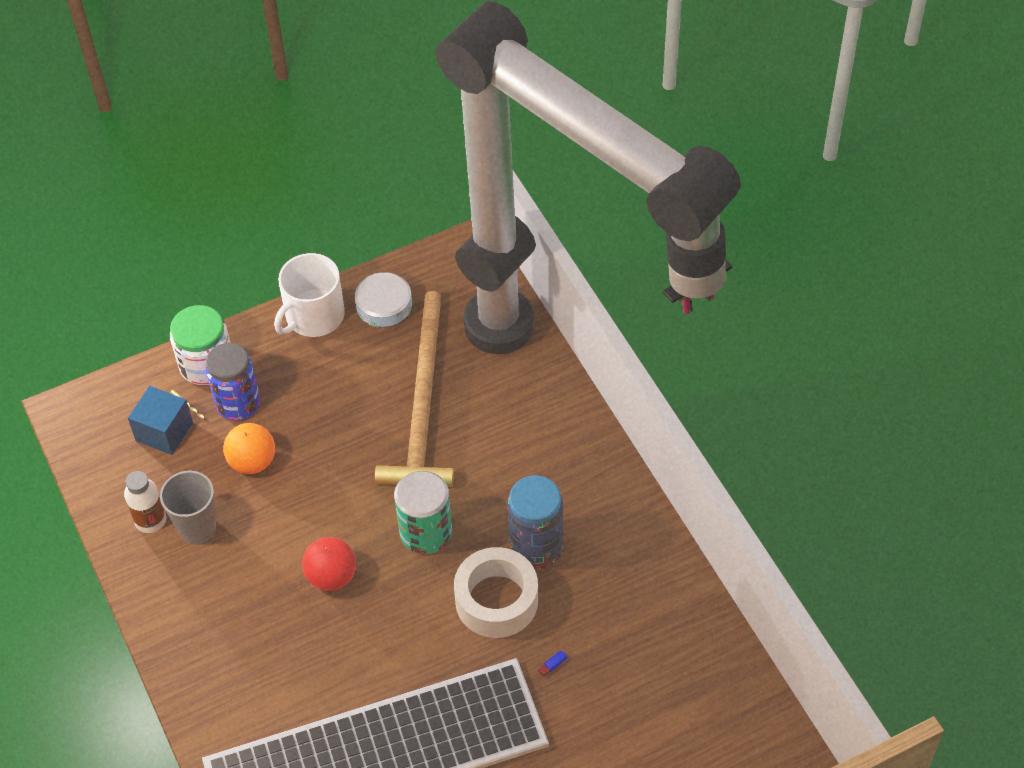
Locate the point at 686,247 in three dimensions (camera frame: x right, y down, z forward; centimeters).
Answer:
(21.6, -16.9, 235.9)

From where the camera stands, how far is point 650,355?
11.986ft

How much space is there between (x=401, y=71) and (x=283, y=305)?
1.389 metres

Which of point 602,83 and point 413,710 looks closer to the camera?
point 413,710

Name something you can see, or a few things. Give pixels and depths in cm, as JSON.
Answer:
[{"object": "hammer", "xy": [420, 402], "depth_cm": 277.7}]

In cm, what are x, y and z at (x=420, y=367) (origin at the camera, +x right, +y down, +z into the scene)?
(-13.5, -2.4, 281.4)

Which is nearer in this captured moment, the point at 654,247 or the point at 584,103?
the point at 584,103

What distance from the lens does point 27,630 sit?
3.351m

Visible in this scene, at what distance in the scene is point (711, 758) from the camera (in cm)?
248.3

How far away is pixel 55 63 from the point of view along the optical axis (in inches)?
162.26

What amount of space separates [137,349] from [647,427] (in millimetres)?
1379

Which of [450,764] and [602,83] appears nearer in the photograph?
[450,764]

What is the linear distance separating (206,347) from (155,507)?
0.254 m

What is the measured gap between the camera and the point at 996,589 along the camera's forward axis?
11.006 ft

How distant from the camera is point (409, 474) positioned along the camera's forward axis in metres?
2.610

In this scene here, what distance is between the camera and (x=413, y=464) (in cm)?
271.7

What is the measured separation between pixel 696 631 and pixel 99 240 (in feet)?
5.811

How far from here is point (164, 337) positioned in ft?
12.149
